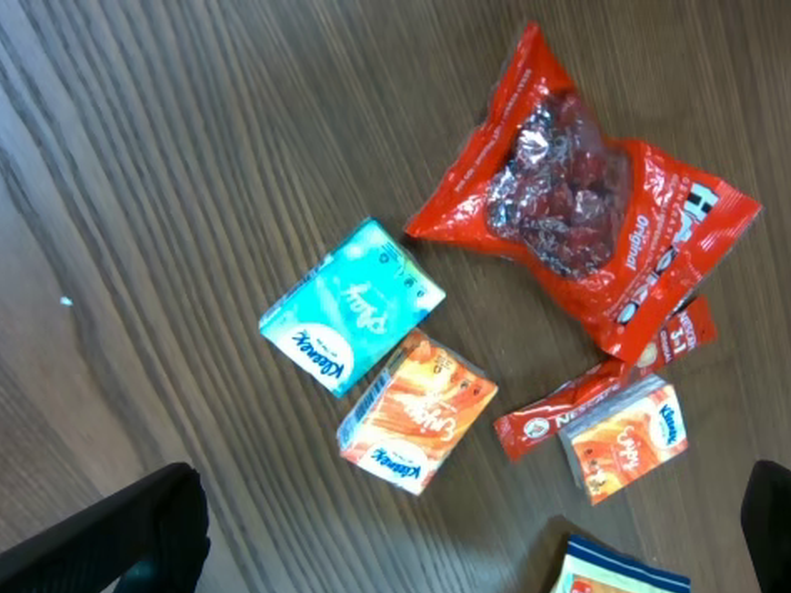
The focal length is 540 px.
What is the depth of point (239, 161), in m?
0.249
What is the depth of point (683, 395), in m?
0.364
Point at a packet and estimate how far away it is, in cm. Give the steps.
Pixel: (419, 406)
Endpoints: (371, 471), (457, 356)
Size in pixels = √((457 - 371)² + (471 - 356)²) = 144 px
Real size ≈ 7.4 cm
Distance from the camera = focal length · real size / size in pixels = 540 · 7.4 / 144 = 27.8 cm
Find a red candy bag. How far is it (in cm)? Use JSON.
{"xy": [561, 199], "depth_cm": 26.3}
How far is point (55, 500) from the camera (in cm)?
26.1
